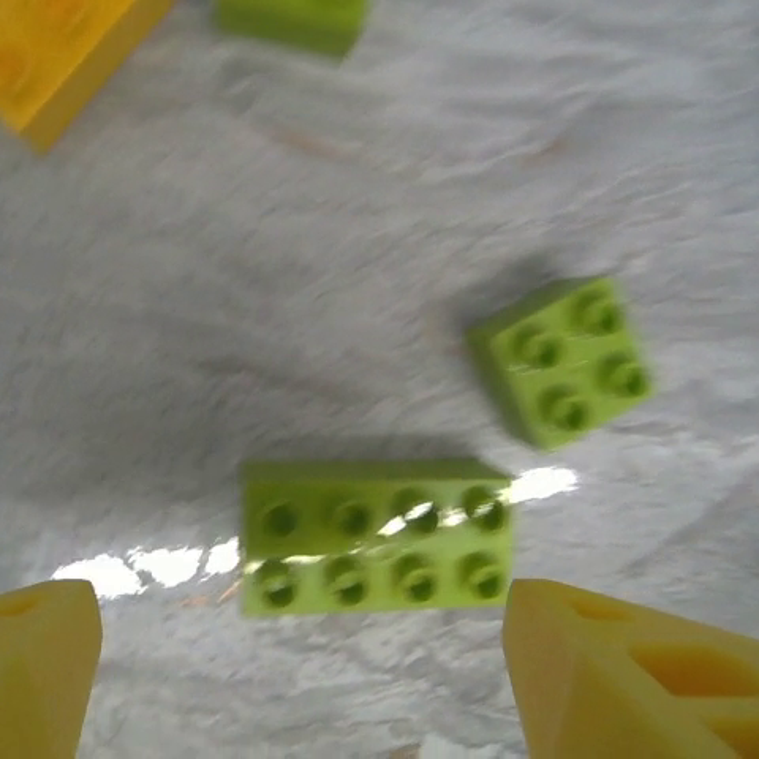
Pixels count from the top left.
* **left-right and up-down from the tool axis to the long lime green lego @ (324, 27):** right 0.5 cm, up 8.3 cm
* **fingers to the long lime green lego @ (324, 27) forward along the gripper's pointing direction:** 8.0 cm
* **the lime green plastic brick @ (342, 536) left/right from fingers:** right 0.9 cm
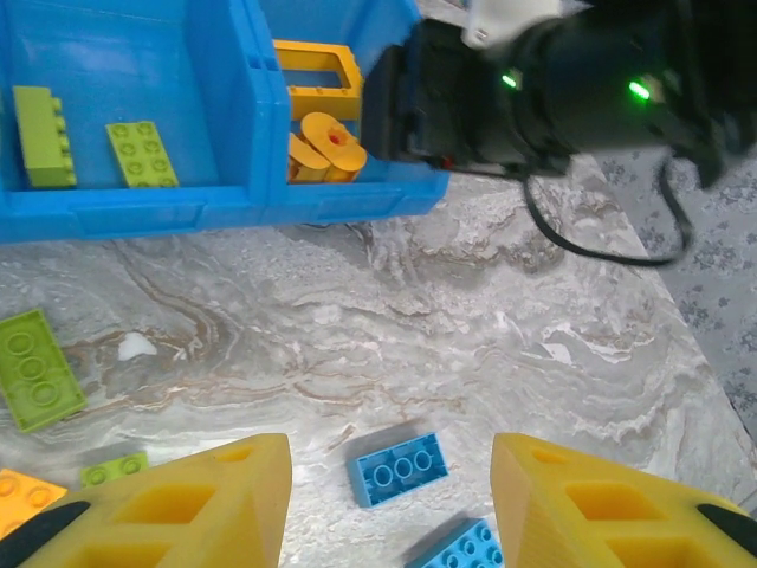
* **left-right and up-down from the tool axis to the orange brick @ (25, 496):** left 17.9 cm, down 12.0 cm
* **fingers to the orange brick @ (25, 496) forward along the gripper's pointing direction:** 8.8 cm
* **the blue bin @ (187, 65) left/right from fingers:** left 17.5 cm
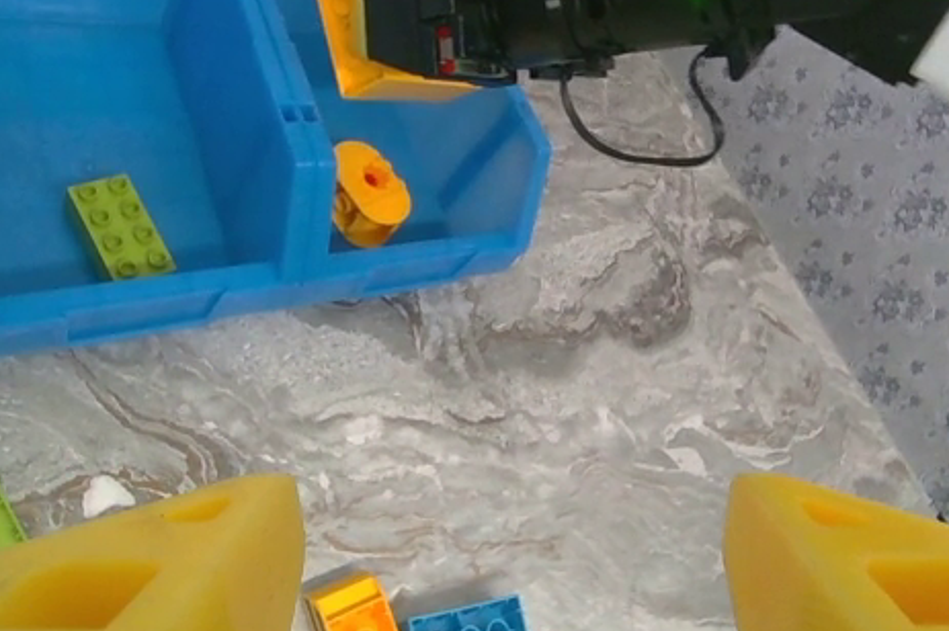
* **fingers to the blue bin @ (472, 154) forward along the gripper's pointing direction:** 42.2 cm
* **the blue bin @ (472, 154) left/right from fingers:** left 2.5 cm
